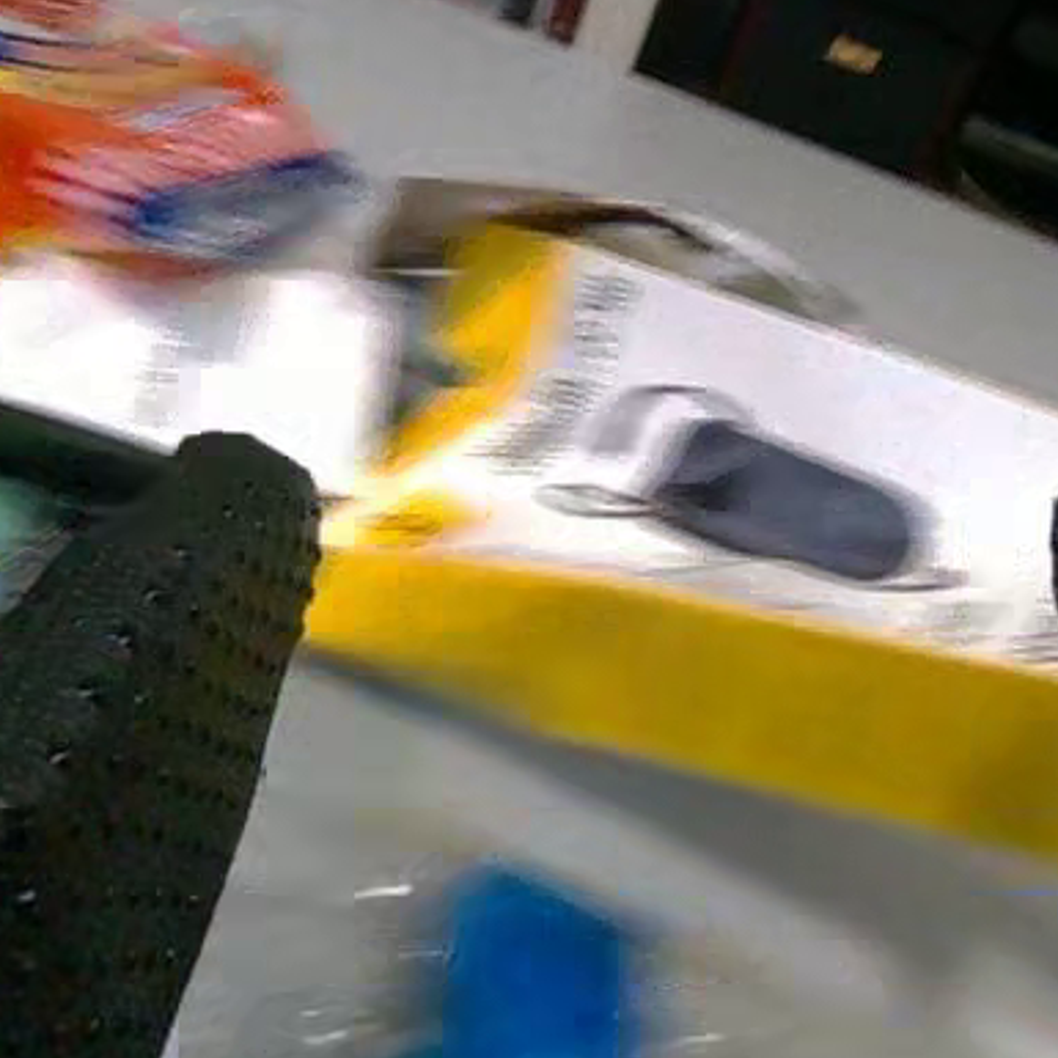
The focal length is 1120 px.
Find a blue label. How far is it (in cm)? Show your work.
Location: (520, 974)
Edges: (443, 970), (638, 970)
Apparent span = 638 - 443 = 195 px
Actual span ≈ 2.2 cm
Depth = focal length × actual span / apparent span = 1120 × 2.2 / 195 = 12.6 cm
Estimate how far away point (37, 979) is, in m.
0.058
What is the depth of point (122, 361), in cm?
20.5
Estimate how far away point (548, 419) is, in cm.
24.3
